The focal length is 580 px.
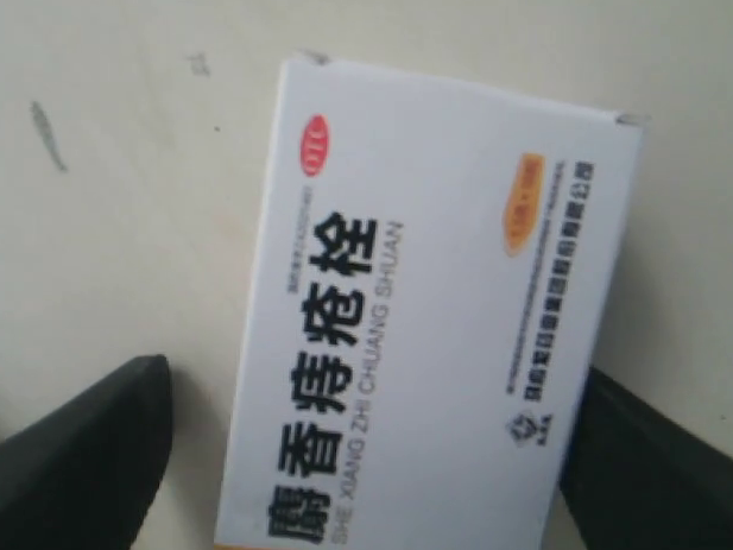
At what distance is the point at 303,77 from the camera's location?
0.277 ft

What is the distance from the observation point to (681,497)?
7.8cm

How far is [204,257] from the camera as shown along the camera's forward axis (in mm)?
119

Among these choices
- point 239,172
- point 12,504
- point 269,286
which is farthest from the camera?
point 239,172

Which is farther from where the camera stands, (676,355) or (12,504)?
(676,355)

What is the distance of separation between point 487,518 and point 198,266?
7.2 cm

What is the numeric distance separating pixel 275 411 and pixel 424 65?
7.1 cm

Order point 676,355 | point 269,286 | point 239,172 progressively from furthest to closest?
point 676,355 > point 239,172 > point 269,286

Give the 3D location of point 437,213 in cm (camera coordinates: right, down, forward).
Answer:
(1.1, -1.0, 9.1)

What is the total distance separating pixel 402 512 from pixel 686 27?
0.360 ft

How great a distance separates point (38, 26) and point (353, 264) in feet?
0.24

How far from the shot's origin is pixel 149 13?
0.11 metres

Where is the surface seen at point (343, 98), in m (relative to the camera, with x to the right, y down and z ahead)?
(-0.003, -0.026, 0.086)

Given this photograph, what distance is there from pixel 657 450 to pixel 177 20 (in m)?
0.11

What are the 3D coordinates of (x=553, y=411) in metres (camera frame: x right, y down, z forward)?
(0.032, 0.023, 0.101)

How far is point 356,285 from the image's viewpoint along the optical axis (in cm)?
9.2

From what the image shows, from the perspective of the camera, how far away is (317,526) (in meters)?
0.10

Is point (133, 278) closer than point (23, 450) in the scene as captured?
No

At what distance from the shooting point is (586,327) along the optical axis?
0.322 feet

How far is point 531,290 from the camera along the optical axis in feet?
0.31

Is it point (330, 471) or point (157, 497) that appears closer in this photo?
point (330, 471)

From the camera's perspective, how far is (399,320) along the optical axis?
9.4cm
